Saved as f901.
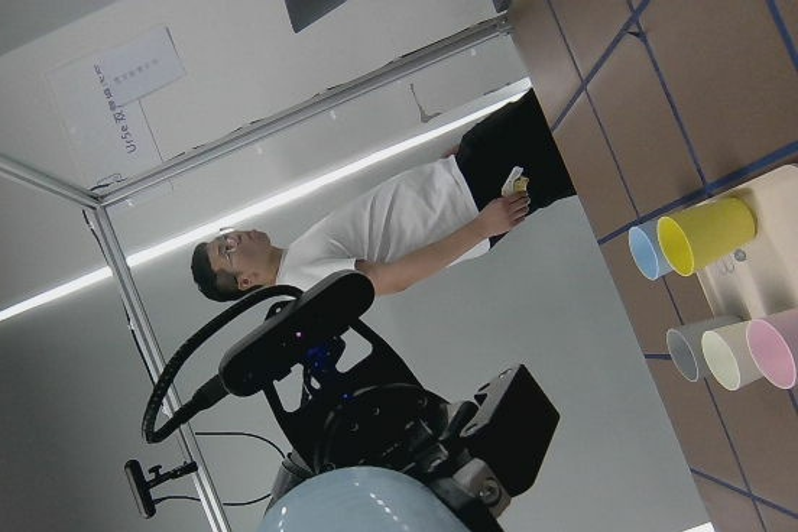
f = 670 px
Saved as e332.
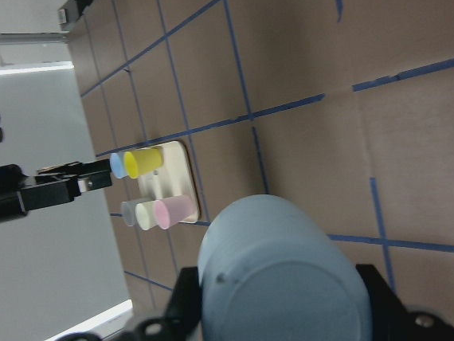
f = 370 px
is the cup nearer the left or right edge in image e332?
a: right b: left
b
